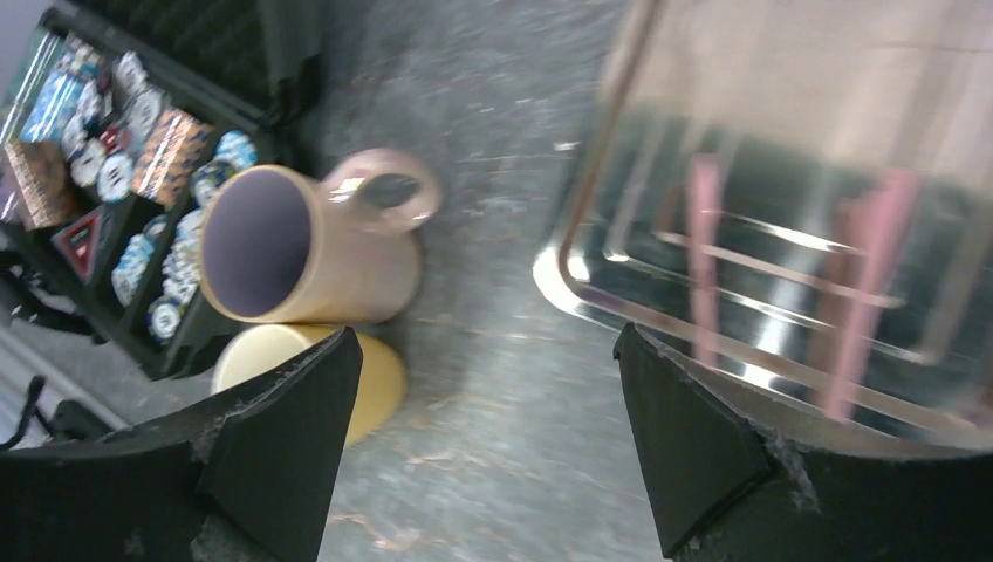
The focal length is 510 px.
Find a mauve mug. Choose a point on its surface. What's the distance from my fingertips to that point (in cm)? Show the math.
Where the fingertips would meet: pixel (488, 339), depth ~ 15.0 cm
Mauve mug: pixel (283, 248), depth ~ 33.6 cm
Ahead = object depth - fingertip depth = 33.6 - 15.0 = 18.6 cm
Right of the fingertips ~ -13.8 cm
Down from the fingertips ~ -3.9 cm
Total distance = sqrt(ahead**2 + right**2 + down**2) = sqrt(18.6**2 + (-13.8)**2 + (-3.9)**2) = 23.5 cm
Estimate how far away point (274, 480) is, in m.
0.09
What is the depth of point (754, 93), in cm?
29.9
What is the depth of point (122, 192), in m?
0.40
